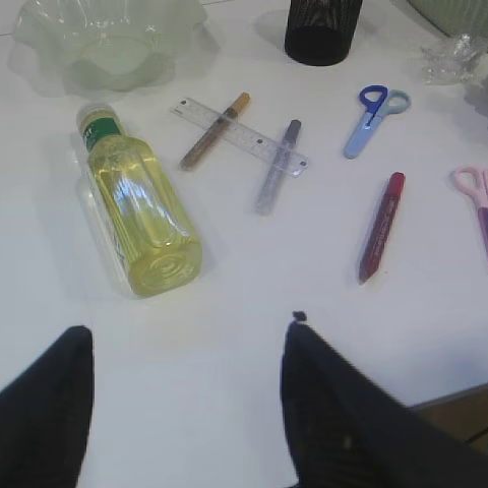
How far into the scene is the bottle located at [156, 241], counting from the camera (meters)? 0.369 m
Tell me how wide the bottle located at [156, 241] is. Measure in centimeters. 5.7 cm
